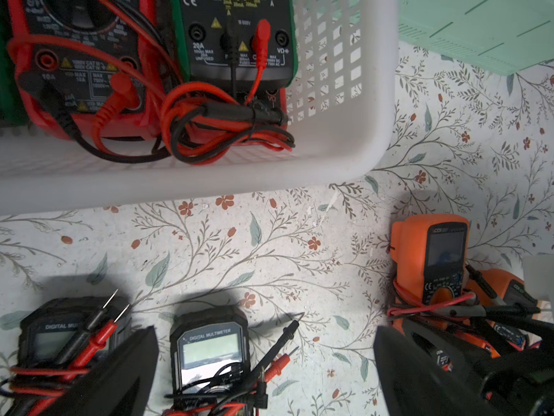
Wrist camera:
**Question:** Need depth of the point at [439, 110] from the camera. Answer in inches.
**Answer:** The camera is 12 inches from the point at [439, 110].

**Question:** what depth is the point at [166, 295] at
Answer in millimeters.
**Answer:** Close to 202 millimeters.

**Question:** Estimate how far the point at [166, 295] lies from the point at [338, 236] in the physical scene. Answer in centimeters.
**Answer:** About 18 centimeters, straight-line.

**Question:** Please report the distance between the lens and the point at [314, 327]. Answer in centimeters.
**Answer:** Estimated at 26 centimeters.

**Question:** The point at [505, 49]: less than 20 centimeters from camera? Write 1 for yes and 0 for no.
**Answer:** 0

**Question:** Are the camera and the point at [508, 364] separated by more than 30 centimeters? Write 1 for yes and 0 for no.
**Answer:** 0

